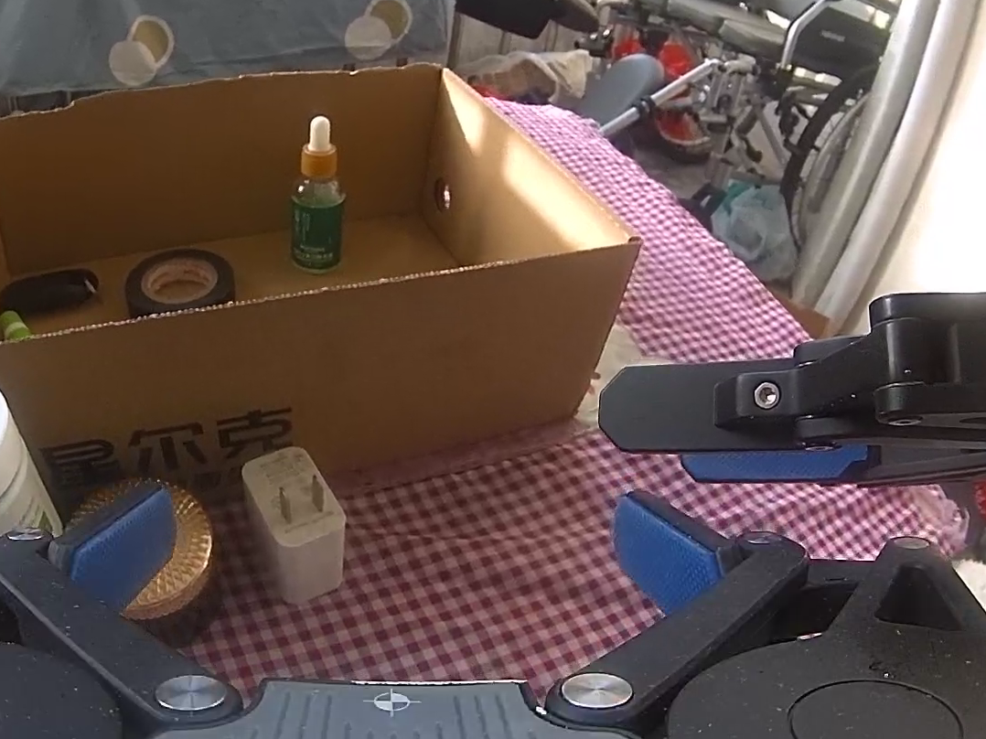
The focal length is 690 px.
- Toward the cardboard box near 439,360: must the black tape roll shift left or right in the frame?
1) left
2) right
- 2) right
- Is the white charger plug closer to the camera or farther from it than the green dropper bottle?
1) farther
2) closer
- 2) closer
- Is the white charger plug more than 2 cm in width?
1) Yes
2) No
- 1) Yes
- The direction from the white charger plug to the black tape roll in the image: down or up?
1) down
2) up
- 2) up
